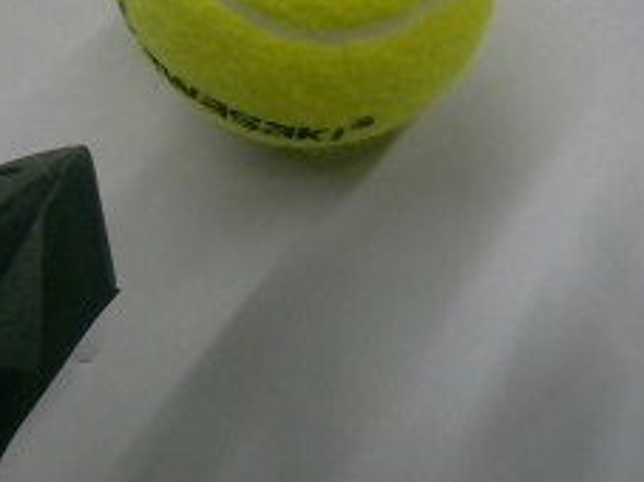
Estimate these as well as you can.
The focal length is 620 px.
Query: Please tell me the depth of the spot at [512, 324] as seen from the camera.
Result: 0.114 m.
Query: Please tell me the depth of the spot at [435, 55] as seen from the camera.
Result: 0.091 m.
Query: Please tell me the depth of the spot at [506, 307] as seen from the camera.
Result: 0.116 m.
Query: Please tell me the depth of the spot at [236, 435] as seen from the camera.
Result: 0.111 m.
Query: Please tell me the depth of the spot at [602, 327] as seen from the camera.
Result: 0.113 m.
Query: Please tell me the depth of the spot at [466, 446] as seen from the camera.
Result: 0.107 m.
